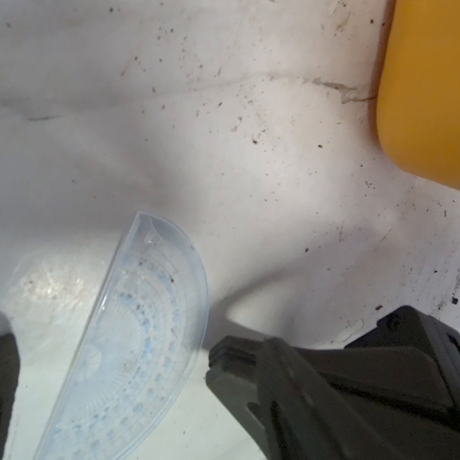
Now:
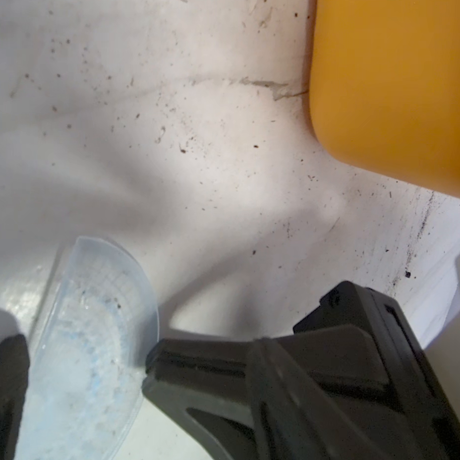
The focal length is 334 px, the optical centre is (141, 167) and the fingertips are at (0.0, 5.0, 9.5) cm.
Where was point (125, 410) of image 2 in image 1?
[174, 379]
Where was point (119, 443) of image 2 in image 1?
[166, 408]
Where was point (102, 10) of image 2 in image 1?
[202, 4]
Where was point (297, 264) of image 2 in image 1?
[345, 269]
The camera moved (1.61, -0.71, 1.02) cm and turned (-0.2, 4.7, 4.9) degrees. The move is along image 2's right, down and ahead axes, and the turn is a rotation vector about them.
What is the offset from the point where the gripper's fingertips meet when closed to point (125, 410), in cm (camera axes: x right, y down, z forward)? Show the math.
In image 1: (174, 379)
Lens distortion: small
With the camera's turn undone = (174, 379) rotated by (0.2, -4.7, -4.9) degrees = (164, 374)
Shift in x = 164 - 125 = 39 px
Pixels from centre = 164 - 141 = 23 px
Depth = (focal length * move right - pixels from centre * move ahead) / shift = (334 * 1.61 - 23 * 1.02) / 39 = (537.74 - 23.46) / 39 = 514.28 / 39 = 13.2 cm
Right of the camera: about -0.6 cm
Down from the camera: about 9.0 cm
From the fingertips = (right, down, depth) - fingertips = (-0.6, 9.0, 13.2) - (0.0, 5.0, 9.5) = (-0.6, 4.0, 3.7) cm
If I closed now, would that point be between the fingertips? no
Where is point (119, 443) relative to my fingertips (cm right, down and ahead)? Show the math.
In image 1: (166, 408)
Lens distortion: small
With the camera's turn undone = (166, 408) rotated by (0.2, -4.7, -4.9) degrees = (159, 403)
Shift in x = 159 - 119 = 40 px
Pixels from centre = 159 - 141 = 18 px
Depth = (focal length * move right - pixels from centre * move ahead) / shift = (334 * 1.61 - 18 * 1.02) / 40 = (537.74 - 18.36) / 40 = 519.38 / 40 = 13.0 cm
Right of the camera: about -0.8 cm
Down from the camera: about 10.1 cm
From the fingertips = (right, down, depth) - fingertips = (-0.8, 10.1, 13.0) - (0.0, 5.0, 9.5) = (-0.8, 5.1, 3.5) cm
If I closed now, would that point be between the fingertips? no
